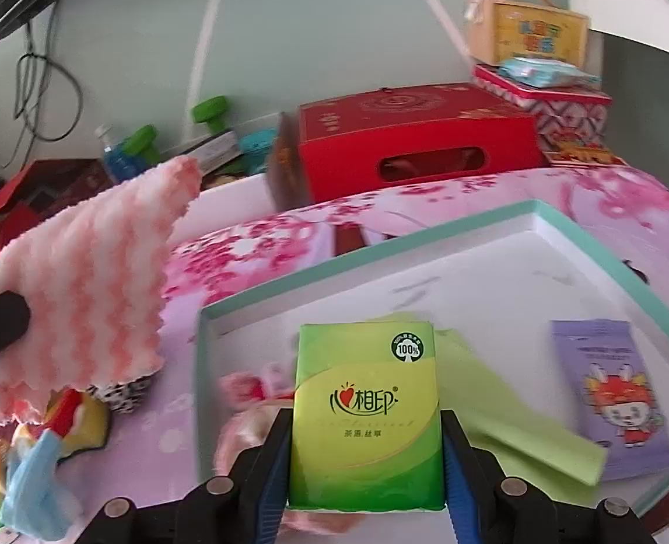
Work out which of the green tissue pack at column 368, row 413 and the crumpled pink fabric at column 251, row 431 is closer to the camera.
Answer:
The green tissue pack
Can you measure the crumpled pink fabric at column 251, row 431 to the green tissue pack at column 368, row 413? Measure in centimetres.
Answer:
~6.9 centimetres
How far is the spot at pixel column 486, row 503 from me, looking through this camera? Measure in centimetres.
Answer:
~6.2 centimetres
Let me check the distance from the light green cloth at column 524, row 431 to the purple packet at column 617, row 402. Measure in centimetres.
Answer:
~6.6 centimetres
How far back from the lens is the purple packet at column 617, row 402? Measure in centimetres.
Answer:
~13.7 centimetres
nearer the camera? the light green cloth at column 524, row 431 or the spot at pixel column 557, row 234
Answer:
The light green cloth at column 524, row 431
what depth is the spot at pixel column 271, row 348 at
Measure in centimetres.
Answer:
~24.6 centimetres
Could you check which is nearer to the camera, the spot at pixel column 336, row 278 or the spot at pixel column 109, row 269?
Answer:
The spot at pixel column 109, row 269
